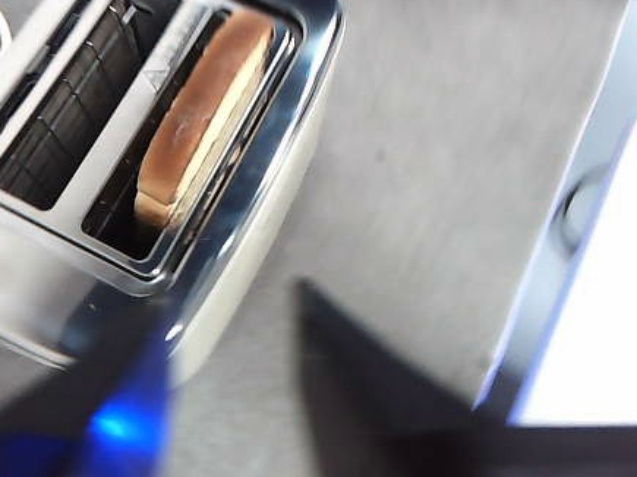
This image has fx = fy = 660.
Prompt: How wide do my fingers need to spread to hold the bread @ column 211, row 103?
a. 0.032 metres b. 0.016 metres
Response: a

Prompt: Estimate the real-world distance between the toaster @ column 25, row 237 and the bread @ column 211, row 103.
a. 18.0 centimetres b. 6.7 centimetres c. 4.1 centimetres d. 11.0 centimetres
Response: d

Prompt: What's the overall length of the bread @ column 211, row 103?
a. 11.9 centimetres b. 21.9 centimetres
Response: a

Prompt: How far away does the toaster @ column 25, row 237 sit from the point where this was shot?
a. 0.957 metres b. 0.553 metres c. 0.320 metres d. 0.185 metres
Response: c

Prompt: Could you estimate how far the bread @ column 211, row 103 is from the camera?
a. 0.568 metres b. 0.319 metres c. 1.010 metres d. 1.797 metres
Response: b

